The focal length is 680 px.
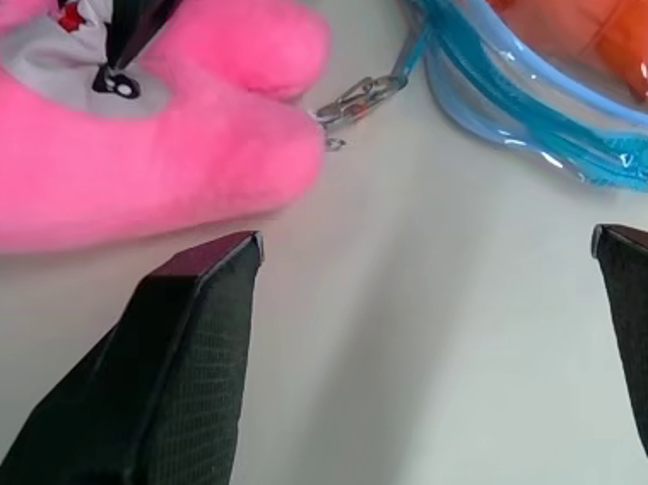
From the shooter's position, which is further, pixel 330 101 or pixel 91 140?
pixel 330 101

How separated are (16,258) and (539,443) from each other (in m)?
0.132

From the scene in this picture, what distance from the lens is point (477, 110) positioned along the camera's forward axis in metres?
0.194

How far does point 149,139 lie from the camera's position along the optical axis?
139 mm

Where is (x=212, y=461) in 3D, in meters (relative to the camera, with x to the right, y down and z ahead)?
(-0.012, 0.024, 0.079)

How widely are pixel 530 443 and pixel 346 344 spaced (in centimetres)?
5.1

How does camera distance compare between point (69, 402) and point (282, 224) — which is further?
point (282, 224)

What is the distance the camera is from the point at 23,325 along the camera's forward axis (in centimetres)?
16.0

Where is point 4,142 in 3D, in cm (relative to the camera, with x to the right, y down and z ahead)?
(-5.8, -1.9, 12.9)

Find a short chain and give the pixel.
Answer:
(361, 103)

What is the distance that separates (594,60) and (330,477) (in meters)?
0.139

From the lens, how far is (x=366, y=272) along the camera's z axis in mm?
176

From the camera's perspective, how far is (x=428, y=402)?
0.166 m

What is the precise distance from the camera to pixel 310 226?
7.06 inches

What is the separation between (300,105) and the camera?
0.192 metres

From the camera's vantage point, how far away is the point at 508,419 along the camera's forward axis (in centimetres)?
16.5

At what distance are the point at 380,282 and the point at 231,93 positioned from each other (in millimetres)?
61

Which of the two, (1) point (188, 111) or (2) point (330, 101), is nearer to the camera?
(1) point (188, 111)
